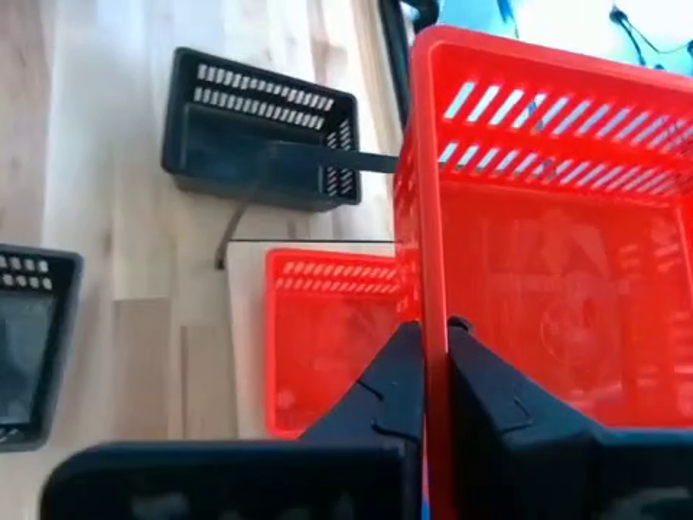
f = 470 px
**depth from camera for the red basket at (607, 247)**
~188 millimetres

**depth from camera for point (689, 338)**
~186 millimetres

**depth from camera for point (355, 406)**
~66 millimetres

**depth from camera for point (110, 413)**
~325 millimetres

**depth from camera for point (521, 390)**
~69 millimetres

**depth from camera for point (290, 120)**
~445 millimetres

